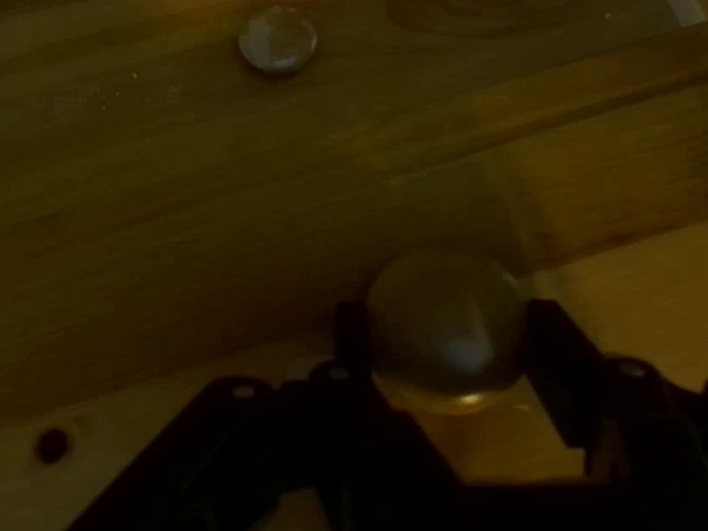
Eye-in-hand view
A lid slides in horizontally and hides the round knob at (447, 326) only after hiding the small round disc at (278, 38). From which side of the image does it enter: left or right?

left

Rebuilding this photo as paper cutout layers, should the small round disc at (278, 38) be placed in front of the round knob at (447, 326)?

no

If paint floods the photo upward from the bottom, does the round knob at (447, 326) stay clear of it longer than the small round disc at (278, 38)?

no

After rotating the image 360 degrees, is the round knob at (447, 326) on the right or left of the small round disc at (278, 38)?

right

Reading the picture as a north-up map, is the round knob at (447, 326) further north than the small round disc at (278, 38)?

no

